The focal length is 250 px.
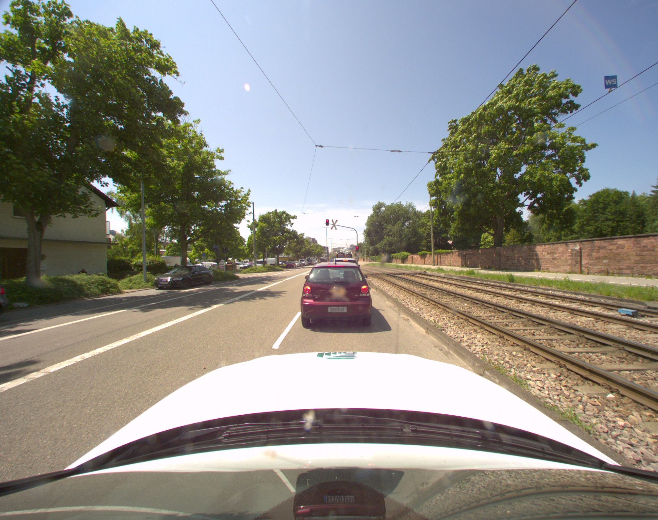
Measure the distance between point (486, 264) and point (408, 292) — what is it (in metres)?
17.8

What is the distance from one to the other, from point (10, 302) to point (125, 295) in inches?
224

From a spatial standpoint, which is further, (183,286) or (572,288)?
(183,286)

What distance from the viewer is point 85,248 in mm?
18828

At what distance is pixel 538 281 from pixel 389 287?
21.8 feet

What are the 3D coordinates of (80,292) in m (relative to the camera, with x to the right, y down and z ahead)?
(-11.88, 1.57, 11.56)

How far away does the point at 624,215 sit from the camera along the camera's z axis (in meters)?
53.4

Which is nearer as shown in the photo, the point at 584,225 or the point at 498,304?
the point at 498,304

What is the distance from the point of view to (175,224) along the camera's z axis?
74.9 ft

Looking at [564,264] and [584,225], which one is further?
[584,225]

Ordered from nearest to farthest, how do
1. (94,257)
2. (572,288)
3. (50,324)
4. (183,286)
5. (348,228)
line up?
(50,324) < (572,288) < (183,286) < (94,257) < (348,228)

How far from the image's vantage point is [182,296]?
11.6 meters

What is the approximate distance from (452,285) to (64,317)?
52.0 ft

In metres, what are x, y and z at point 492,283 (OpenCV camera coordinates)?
(8.83, 1.35, 13.68)

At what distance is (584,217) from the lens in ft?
198

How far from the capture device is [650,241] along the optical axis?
11.5 m

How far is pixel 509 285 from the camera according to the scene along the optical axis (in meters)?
12.3

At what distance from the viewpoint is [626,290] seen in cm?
771

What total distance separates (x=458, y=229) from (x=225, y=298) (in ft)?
82.4

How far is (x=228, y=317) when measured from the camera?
21.9 ft

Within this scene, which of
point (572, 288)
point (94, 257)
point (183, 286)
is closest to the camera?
point (572, 288)

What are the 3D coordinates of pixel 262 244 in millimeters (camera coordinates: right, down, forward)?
(-11404, -2268, 39458)

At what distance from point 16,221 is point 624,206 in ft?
301
